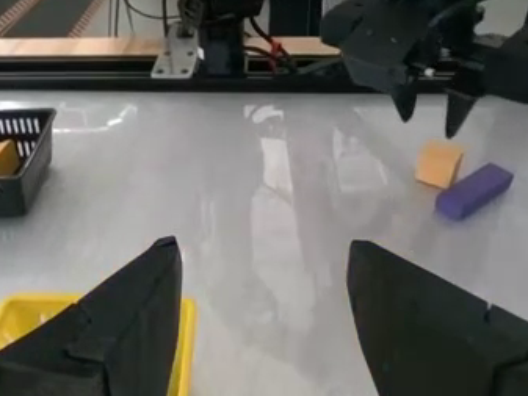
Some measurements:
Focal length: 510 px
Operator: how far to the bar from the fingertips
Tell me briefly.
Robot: Approximately 41.0 cm.
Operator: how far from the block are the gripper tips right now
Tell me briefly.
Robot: Around 41.8 cm, I'd say.
